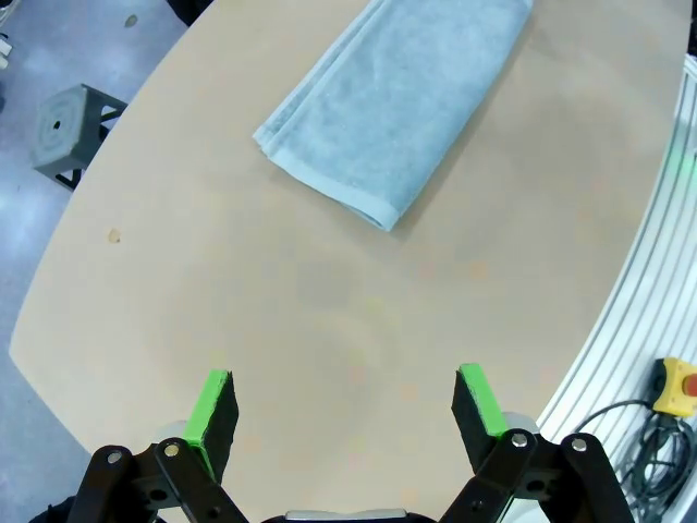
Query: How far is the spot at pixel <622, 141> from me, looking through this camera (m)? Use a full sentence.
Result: The spot at pixel <622, 141> has a depth from the camera of 0.362 m.
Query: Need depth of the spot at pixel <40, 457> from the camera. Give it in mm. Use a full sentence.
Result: In camera coordinates, the spot at pixel <40, 457> has a depth of 1260 mm.
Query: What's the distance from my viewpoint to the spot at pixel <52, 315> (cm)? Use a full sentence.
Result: Along the camera's viewing axis, the spot at pixel <52, 315> is 40.2 cm out.
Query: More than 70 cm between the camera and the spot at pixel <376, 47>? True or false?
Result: False
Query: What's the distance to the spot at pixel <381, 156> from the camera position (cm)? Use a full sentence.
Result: Looking through the camera, the spot at pixel <381, 156> is about 38.1 cm away.
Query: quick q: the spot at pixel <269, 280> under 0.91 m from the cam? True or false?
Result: True
